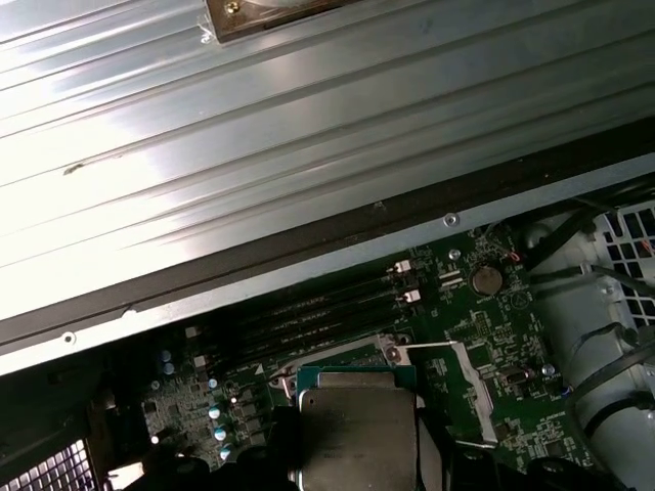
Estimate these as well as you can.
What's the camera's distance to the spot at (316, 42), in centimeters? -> 32.3 cm
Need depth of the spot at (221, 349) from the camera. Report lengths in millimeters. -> 281 mm
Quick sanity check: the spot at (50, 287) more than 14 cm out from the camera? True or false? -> true
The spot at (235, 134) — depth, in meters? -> 0.319 m
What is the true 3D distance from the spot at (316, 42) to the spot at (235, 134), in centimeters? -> 9.9 cm
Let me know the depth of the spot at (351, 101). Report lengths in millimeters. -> 318 mm
